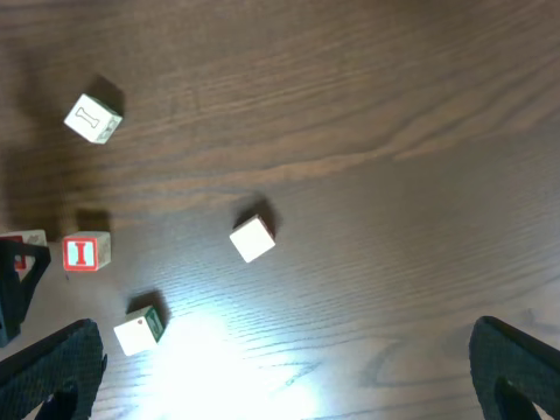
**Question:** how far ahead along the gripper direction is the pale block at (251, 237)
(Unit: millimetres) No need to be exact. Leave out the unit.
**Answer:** 224

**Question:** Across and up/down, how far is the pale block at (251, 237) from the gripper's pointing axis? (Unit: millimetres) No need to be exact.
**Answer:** 27 to the left, then 92 down

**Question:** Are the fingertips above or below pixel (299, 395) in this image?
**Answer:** above

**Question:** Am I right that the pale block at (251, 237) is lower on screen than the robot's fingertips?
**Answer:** no

